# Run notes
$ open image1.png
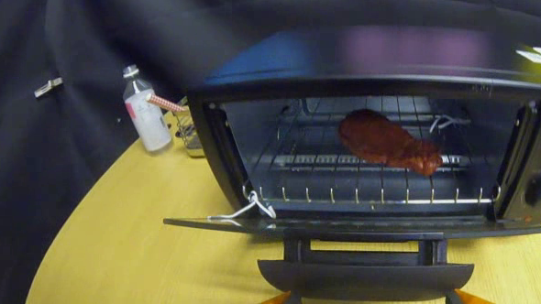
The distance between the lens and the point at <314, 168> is 13.5 inches.
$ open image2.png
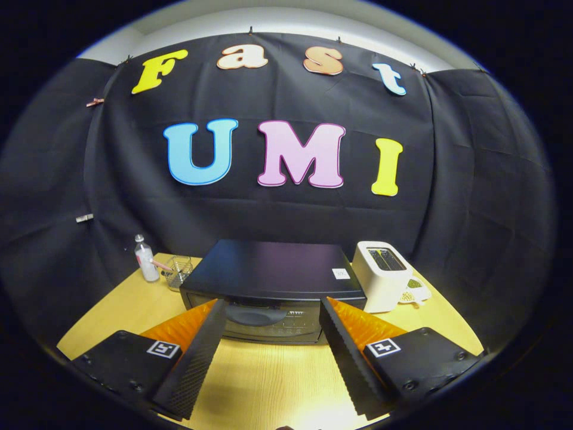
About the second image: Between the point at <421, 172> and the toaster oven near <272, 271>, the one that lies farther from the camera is the point at <421, 172>.
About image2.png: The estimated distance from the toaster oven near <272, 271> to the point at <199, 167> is 23.5 inches.
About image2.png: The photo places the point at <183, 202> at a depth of 29.0 inches.
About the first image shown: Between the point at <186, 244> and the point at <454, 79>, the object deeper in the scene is the point at <186, 244>.
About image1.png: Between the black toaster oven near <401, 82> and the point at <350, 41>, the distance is 4.8 inches.
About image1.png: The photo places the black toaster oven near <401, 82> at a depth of 6.7 inches.
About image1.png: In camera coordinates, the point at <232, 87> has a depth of 8.4 inches.
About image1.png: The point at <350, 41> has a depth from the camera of 10.5 inches.
